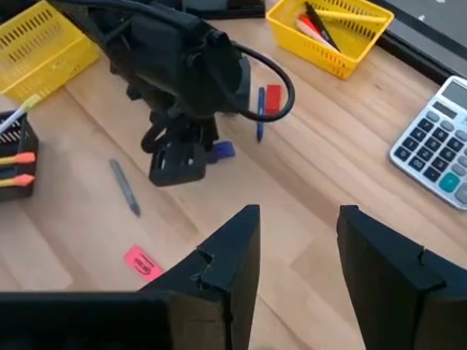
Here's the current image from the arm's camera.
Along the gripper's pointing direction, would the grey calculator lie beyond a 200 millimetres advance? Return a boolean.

true

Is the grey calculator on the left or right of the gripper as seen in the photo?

right

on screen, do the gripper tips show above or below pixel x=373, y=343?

above

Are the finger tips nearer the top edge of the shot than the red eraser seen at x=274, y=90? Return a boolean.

false

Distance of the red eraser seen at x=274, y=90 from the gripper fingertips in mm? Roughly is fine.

411 millimetres

